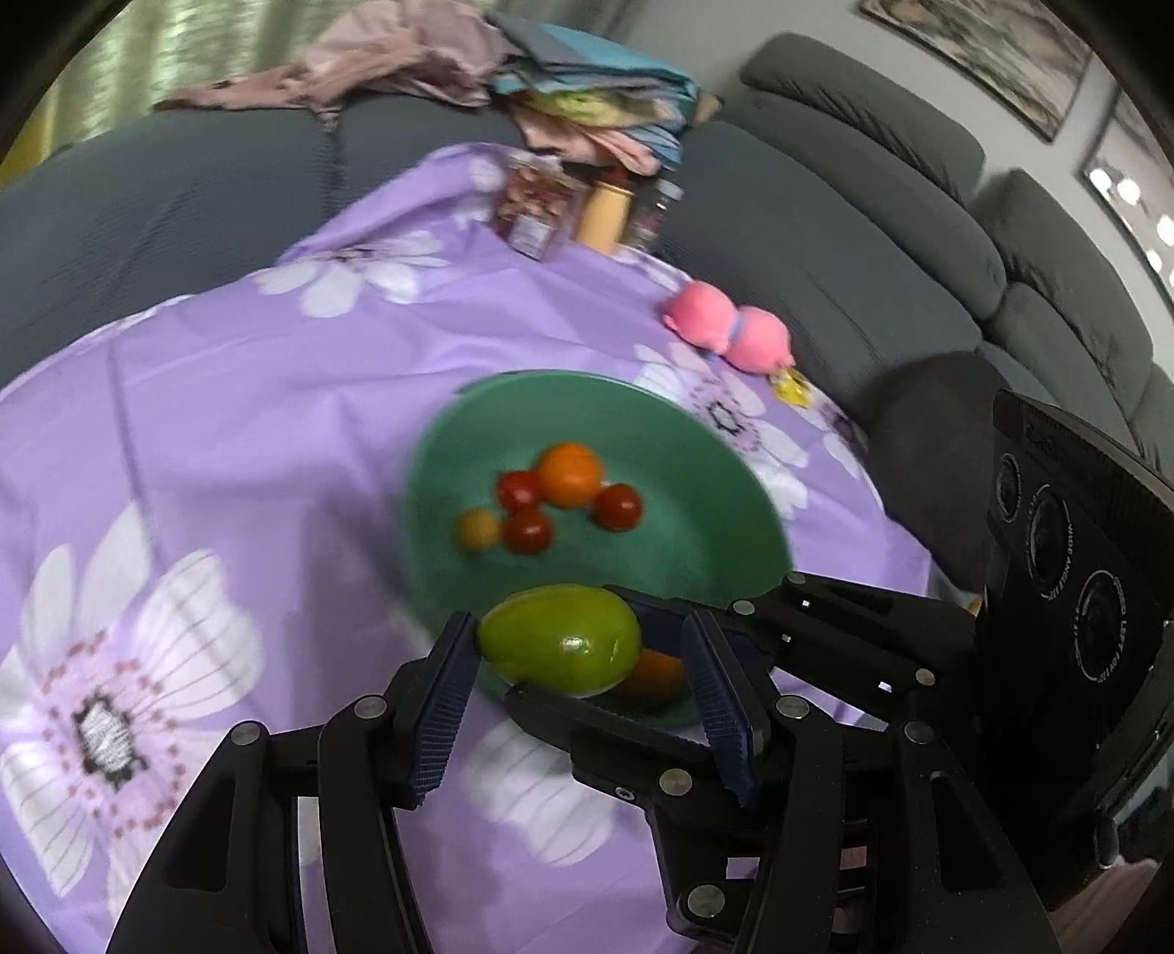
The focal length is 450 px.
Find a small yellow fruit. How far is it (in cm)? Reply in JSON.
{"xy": [476, 528], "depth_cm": 24.6}
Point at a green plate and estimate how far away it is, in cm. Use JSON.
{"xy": [660, 441], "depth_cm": 29.2}
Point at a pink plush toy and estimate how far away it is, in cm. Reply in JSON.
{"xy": [726, 331], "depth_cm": 52.2}
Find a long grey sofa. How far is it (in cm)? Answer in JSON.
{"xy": [843, 241], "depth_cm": 56.9}
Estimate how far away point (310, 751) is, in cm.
6.4
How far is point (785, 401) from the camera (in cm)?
58.3
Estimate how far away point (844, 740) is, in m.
0.070
